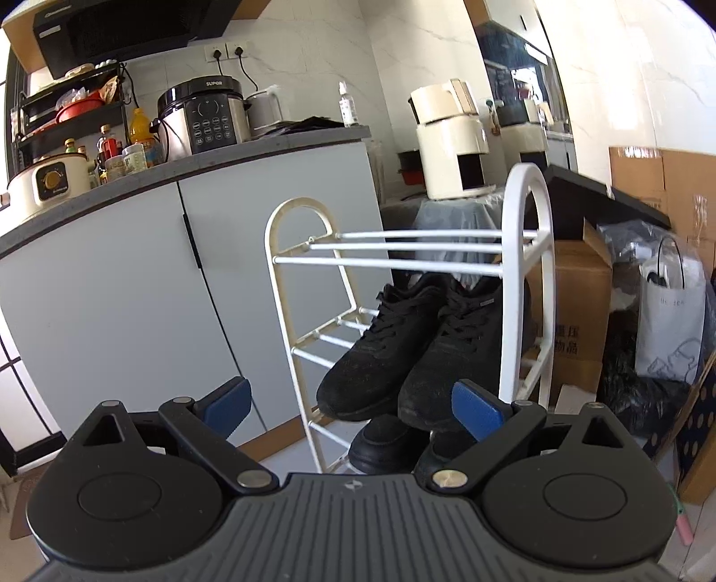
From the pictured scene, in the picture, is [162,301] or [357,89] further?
[357,89]

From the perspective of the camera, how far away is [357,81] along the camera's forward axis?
4.263 feet

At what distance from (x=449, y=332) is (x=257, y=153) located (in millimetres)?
564

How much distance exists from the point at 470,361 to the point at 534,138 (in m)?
1.210

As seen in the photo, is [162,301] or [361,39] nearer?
[162,301]

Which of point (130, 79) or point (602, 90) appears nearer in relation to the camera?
point (602, 90)

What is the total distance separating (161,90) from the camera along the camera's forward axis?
0.875m

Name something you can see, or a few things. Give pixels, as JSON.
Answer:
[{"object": "white shoe rack", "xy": [403, 260]}]

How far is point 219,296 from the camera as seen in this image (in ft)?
2.240

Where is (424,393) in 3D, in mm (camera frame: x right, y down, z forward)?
(71, 91, 322)

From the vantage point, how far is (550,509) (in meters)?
0.045

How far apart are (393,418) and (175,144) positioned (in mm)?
841

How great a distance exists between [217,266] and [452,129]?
0.726 meters

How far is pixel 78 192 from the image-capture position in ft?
1.706

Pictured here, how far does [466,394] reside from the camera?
11.1 centimetres

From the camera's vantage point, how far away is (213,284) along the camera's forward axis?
0.669m

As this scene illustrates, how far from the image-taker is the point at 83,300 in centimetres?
50.6

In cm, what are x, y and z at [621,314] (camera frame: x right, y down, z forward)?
(71.6, 3.2, 68.0)
